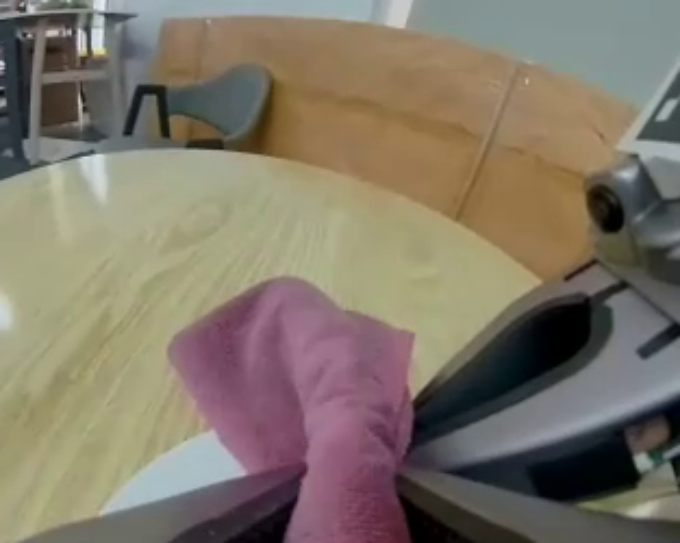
Question: distance from camera to the point at 203,98 (millimetres)? Just the number.
Answer: 1134

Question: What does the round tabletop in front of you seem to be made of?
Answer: It seems to be made of light-coloured wood, or a glossy surface with a wood-grain look.

Question: How far is the point at 533,368 from me, looking through this camera (millimetres)? Just the number.
Answer: 124

Question: Camera distance of the point at 459,159 (millimetres)? Just the number.
Answer: 797

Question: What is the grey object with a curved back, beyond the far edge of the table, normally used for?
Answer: Sitting on

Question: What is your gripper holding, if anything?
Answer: A pink cloth

Question: depth check: the plate @ 153,476 vs the point at 255,179, which is farther
Answer: point at 255,179

